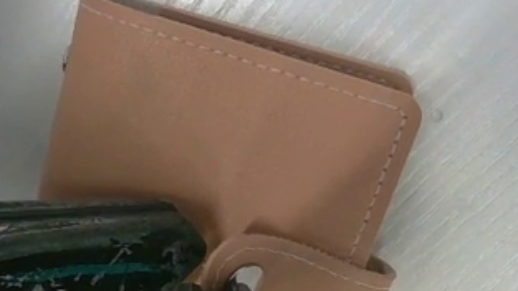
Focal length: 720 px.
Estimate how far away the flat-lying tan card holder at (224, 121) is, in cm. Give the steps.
Actual span ≈ 7.4 cm
Opposite edges: (54, 134), (379, 224)
Apparent span = sqrt((379 - 54)^2 + (224 - 134)^2) = 337 px
Distance = focal length * actual span / apparent span = 720 * 7.4 / 337 = 15.8 cm
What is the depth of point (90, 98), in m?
0.155
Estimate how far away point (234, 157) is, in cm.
15.0
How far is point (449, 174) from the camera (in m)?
0.157
